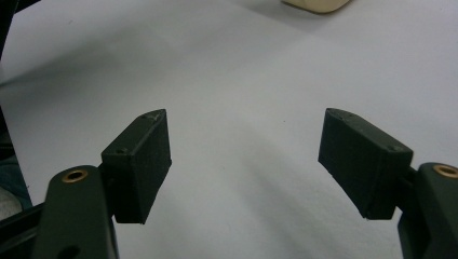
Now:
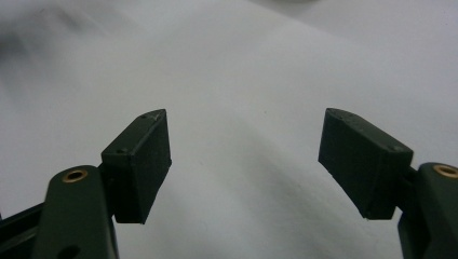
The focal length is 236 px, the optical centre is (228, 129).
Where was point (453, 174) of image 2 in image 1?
on the gripper
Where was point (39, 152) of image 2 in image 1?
[69, 153]
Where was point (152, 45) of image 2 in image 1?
[175, 56]
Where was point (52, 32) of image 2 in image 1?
[79, 42]
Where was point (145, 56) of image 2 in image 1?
[168, 66]
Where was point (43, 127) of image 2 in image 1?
[72, 130]
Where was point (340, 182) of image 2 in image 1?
on the gripper
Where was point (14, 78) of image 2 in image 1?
[45, 83]
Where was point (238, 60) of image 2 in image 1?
[257, 72]
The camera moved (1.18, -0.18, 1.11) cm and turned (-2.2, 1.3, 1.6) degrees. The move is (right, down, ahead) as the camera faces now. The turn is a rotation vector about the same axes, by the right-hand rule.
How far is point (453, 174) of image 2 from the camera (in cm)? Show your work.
In image 1: it moves with the camera, so can't triangulate
Depth by eye: about 6.6 cm
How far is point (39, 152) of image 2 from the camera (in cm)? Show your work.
In image 1: (69, 153)
Lens distortion: small
With the camera's turn undone = (69, 153) rotated by (2.2, -1.3, -1.6) degrees = (62, 149)
Shift in x = 62 - 39 = 23 px
Pixels from centre = 62 - 228 = -166 px
Depth = (focal length * move right - pixels from centre * move ahead) / shift = (236 * 1.18 - (-166) * 1.11) / 23 = (278.48 - (-184.26)) / 23 = 462.74 / 23 = 20.1 cm
